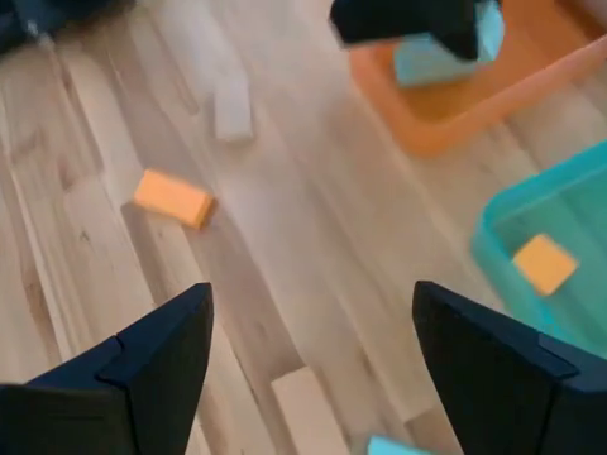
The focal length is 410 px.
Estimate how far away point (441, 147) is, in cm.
32.8
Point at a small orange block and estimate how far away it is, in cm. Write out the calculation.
Pixel: (544, 263)
Edge pixels: (527, 280), (560, 247)
Span in pixels = sqrt((560 - 527)^2 + (280 - 247)^2) = 47 px
Actual span ≈ 3.1 cm
Distance from the camera = focal length * actual span / span in pixels = 410 * 3.1 / 47 = 27.0 cm
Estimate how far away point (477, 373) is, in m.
0.078
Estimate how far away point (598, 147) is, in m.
0.290
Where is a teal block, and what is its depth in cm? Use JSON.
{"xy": [426, 65], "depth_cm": 32.4}
